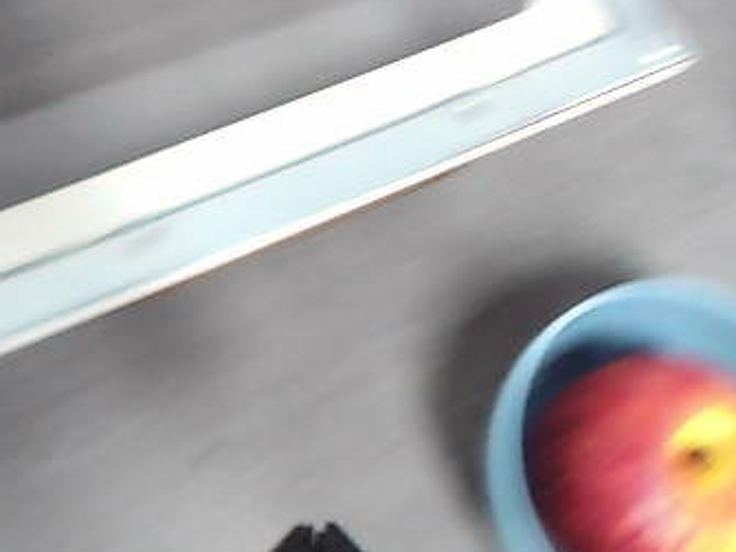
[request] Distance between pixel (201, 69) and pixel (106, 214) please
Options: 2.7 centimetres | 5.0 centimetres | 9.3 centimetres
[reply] 9.3 centimetres
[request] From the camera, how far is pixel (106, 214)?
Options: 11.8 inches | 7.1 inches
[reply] 11.8 inches
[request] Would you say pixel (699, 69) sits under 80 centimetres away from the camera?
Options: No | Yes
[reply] Yes
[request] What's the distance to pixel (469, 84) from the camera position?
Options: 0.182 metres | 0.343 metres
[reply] 0.343 metres
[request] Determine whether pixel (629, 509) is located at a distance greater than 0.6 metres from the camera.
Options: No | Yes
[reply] No
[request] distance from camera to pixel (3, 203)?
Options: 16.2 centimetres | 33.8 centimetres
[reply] 33.8 centimetres
